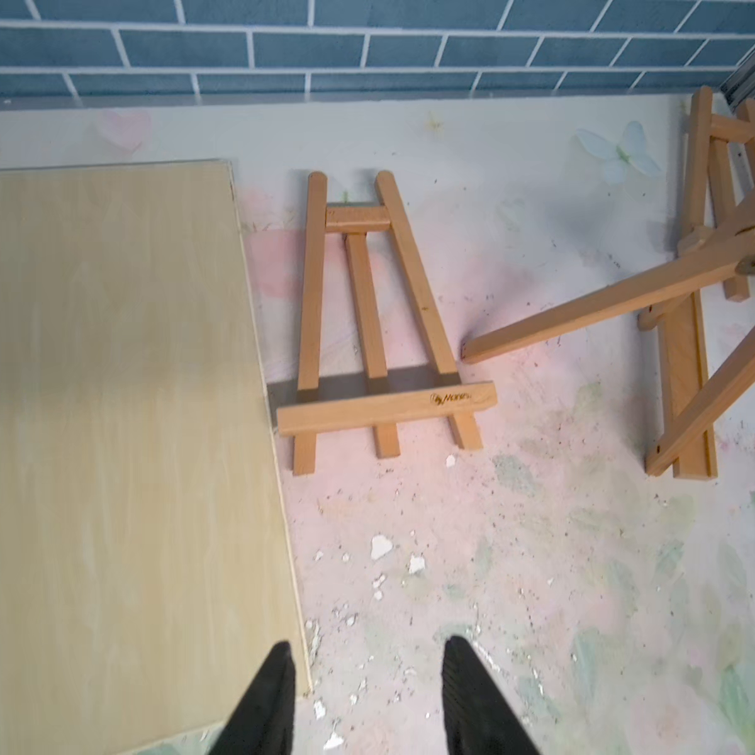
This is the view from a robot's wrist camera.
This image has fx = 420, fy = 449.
Euclidean distance to the easel at (457, 399) from fingertips: 28.9 centimeters.
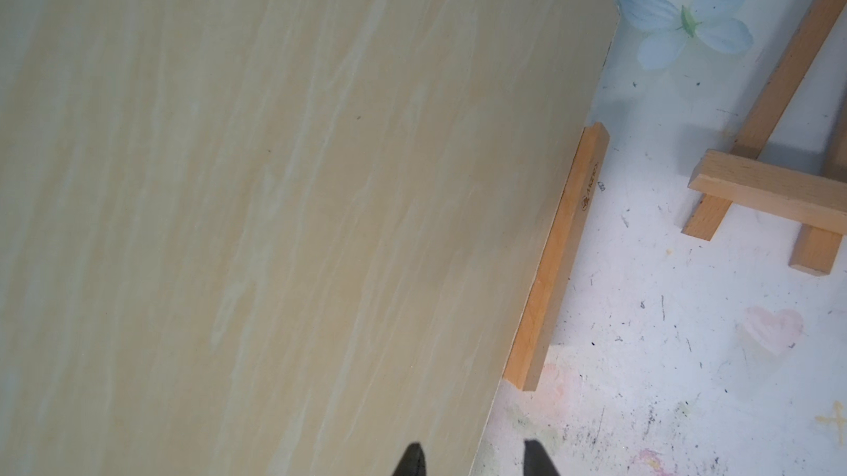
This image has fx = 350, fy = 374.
Euclidean distance to the small easel at (836, 208) from fingertips: 28.4 centimeters.
